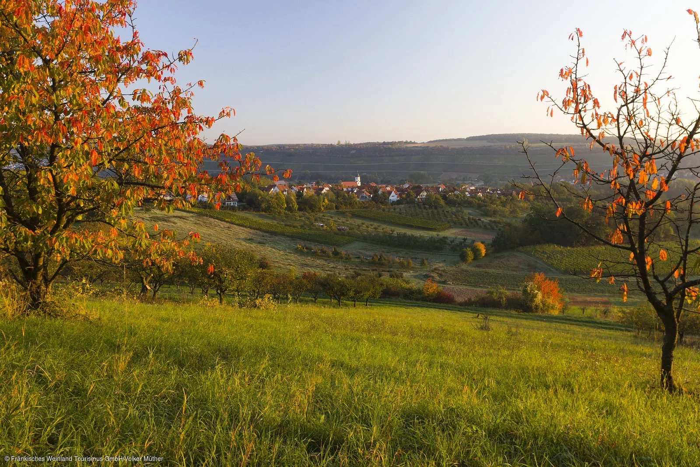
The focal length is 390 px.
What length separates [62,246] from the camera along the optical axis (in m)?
5.12

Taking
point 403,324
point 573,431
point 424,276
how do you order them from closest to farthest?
point 573,431 → point 403,324 → point 424,276

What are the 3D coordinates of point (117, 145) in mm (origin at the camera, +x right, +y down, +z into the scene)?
(-3216, -1220, 5441)

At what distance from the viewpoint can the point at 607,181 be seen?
4332 mm

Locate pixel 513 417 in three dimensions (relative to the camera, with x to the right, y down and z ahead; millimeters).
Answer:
(1448, 1628, 3484)

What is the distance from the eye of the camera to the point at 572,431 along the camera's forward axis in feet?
10.3

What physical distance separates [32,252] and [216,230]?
191 ft

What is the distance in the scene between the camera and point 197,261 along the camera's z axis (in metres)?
6.98

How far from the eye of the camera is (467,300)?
44750 millimetres

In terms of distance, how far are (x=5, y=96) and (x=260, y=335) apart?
4.60m

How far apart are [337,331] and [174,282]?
78.1ft

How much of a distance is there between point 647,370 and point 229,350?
22.6 feet

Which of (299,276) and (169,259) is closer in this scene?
(169,259)

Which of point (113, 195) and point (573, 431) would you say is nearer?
point (573, 431)

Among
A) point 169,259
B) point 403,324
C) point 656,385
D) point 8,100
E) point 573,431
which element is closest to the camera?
point 573,431

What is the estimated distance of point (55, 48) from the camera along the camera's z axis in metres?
5.05

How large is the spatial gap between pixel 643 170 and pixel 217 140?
5.55 m

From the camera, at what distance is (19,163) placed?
607 centimetres

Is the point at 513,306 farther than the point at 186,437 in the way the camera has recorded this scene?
Yes

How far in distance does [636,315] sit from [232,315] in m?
29.6

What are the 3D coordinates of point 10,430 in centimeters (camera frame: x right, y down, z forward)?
(-228, 132, 265)

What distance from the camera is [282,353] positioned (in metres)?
5.29

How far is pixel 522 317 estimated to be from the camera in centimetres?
3328
